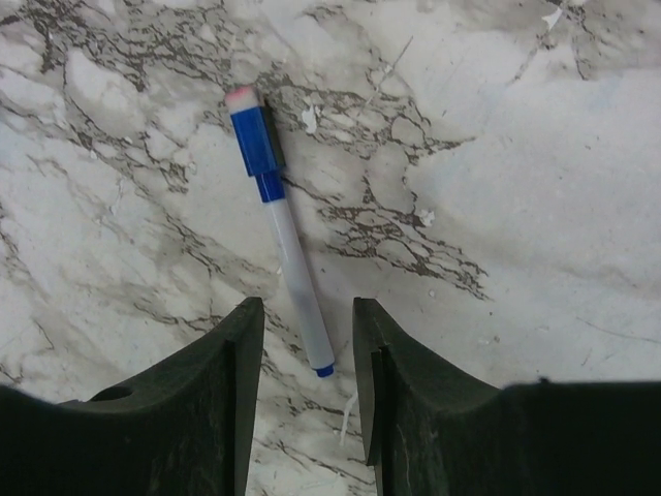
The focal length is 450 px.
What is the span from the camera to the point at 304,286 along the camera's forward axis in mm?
173

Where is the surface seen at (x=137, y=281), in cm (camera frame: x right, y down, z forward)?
(-8.2, 1.4, 19.1)

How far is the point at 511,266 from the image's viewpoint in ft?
0.53

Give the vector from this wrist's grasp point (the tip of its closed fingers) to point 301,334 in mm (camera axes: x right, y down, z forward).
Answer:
(-5, 15, 29)

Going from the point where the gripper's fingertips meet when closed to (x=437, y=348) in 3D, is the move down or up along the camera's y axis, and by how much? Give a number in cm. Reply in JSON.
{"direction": "down", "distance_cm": 2.0}

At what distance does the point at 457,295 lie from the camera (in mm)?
168

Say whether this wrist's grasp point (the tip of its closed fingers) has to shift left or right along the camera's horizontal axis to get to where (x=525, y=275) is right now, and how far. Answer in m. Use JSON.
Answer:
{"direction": "right", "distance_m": 0.078}

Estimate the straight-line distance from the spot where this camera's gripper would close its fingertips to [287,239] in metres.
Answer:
0.03

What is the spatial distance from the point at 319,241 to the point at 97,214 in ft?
0.31

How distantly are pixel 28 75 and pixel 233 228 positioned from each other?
0.10 metres

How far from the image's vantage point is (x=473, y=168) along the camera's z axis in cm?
15.8

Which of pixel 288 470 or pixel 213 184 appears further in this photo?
pixel 288 470

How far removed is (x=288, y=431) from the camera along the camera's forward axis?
7.62 inches

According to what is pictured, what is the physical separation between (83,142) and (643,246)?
0.21 metres

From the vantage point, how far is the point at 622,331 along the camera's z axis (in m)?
0.16

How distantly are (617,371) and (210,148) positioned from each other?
0.571 feet

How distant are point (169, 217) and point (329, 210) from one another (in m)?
0.07

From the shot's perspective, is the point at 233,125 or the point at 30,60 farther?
the point at 30,60

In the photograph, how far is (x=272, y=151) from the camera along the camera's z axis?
15.6cm

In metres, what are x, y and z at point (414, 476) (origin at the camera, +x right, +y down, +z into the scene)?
(0.012, 0.032, 0.062)

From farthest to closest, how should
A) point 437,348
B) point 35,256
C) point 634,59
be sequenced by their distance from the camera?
point 35,256 > point 437,348 > point 634,59

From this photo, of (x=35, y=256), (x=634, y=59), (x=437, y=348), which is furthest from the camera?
(x=35, y=256)

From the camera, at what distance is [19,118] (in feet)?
0.60

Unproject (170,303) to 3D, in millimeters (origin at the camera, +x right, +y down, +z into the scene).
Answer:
(-68, 24, 190)

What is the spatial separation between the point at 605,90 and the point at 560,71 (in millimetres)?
16

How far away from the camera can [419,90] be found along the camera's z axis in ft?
0.51
